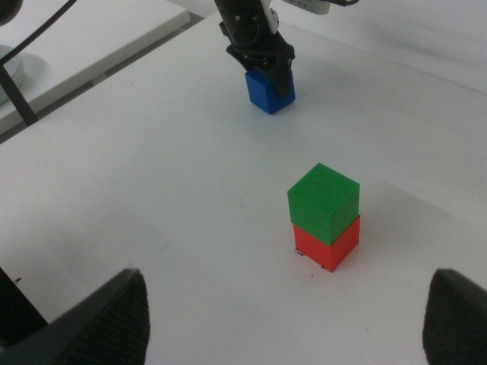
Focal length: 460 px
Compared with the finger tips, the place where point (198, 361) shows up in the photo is lower.
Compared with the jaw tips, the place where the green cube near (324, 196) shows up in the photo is higher.
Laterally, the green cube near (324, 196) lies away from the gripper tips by 53mm to the right.
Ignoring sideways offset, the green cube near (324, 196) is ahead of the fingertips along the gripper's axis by 301mm.
